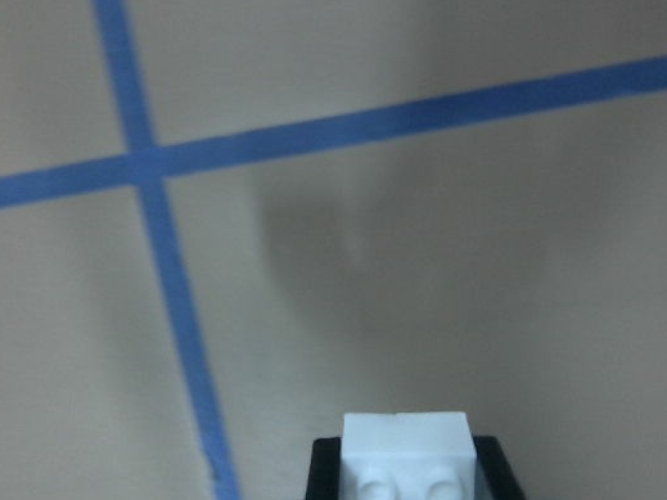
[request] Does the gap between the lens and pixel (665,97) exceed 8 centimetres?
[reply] yep
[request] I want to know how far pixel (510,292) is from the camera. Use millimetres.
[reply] Around 199 millimetres.
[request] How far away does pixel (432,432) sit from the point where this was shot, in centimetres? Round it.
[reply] The camera is 15 centimetres from pixel (432,432).
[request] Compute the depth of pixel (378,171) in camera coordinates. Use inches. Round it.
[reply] I'd say 8 inches.
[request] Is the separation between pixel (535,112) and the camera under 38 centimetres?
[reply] yep
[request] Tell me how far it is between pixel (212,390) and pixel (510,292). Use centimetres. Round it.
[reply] Looks like 11 centimetres.
